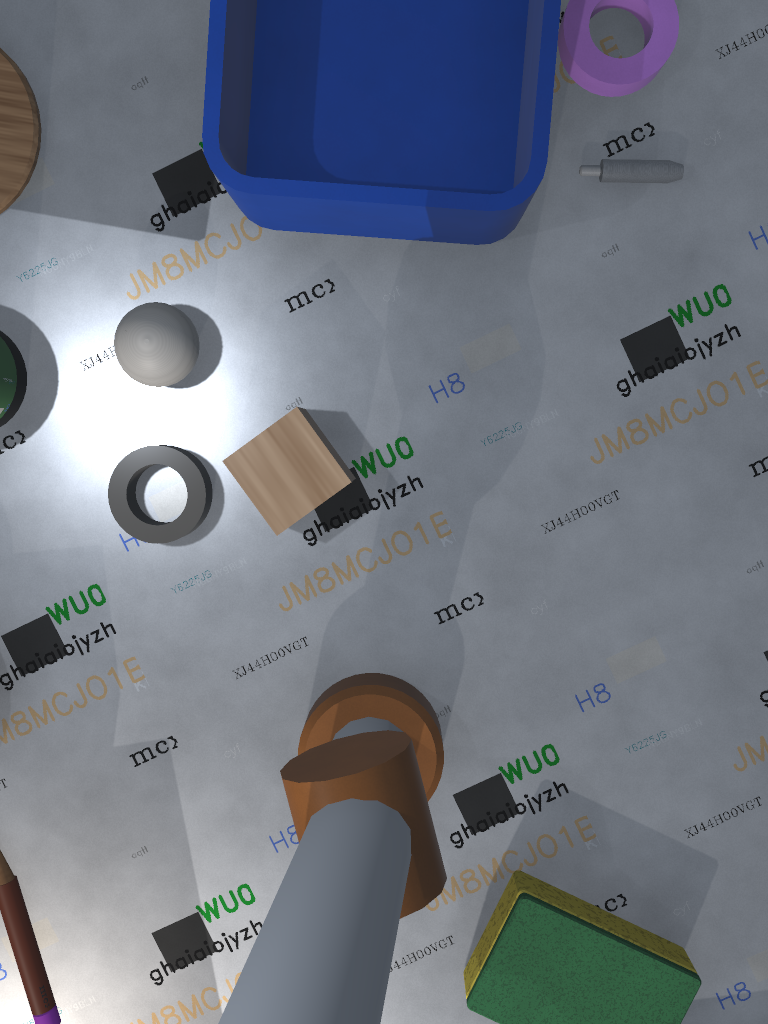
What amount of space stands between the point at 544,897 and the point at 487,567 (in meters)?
0.18

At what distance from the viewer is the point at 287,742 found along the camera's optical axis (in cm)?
56.7

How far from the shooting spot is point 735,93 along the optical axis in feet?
1.76

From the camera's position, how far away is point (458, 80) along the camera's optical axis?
536 mm

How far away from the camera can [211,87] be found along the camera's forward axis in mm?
461

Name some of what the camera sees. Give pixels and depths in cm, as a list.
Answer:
- cube (289, 469): 51.0 cm

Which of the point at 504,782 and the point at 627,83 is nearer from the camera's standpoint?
the point at 627,83

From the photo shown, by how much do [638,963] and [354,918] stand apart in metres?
0.28

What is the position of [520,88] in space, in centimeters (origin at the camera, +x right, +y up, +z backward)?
(7.1, 21.9, -53.6)

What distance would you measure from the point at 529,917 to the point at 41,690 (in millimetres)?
287

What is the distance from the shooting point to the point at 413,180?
540mm

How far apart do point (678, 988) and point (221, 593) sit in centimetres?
31.5

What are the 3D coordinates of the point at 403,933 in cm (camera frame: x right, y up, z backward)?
(1.1, -23.3, -57.4)

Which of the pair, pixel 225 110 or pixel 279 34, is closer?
pixel 225 110

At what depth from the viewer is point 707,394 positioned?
0.55 m

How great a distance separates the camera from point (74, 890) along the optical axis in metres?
0.58

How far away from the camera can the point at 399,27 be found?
535mm

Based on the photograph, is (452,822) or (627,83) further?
(452,822)
